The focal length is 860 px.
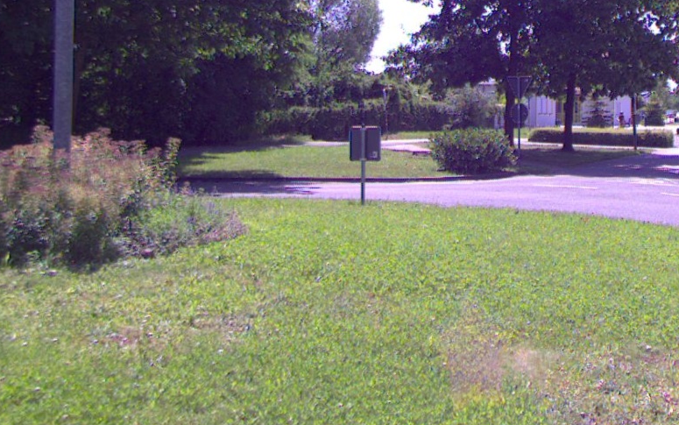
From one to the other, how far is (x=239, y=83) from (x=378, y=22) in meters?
25.3

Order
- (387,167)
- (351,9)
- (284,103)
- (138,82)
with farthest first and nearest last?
(351,9) → (284,103) → (138,82) → (387,167)

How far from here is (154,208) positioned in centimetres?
742

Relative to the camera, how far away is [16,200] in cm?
675

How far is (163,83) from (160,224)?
2490 cm

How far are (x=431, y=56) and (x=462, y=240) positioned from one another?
82.3 ft

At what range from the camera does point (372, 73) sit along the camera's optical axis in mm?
48062

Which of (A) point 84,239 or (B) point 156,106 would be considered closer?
(A) point 84,239

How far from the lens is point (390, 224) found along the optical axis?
8321mm

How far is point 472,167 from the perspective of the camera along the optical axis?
861 inches

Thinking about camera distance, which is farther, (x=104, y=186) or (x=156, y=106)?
(x=156, y=106)

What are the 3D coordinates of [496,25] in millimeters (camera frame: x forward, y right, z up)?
(29212, 5424, 6204)

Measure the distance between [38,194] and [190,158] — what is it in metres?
17.6

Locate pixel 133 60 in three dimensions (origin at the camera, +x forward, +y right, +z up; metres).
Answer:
(28.20, -6.35, 4.62)

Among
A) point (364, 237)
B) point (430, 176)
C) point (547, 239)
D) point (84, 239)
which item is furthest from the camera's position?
point (430, 176)

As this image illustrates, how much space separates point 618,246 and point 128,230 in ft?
14.0

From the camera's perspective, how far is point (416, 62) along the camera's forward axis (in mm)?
35291

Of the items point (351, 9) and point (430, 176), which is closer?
point (430, 176)

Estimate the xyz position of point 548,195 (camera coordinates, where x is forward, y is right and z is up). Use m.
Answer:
(14.39, 3.53, 0.23)

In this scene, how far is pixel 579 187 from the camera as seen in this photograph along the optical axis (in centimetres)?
1597

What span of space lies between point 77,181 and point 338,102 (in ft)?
127

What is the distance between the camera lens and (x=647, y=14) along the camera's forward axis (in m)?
32.7

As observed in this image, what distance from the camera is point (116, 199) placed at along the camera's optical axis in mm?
7173
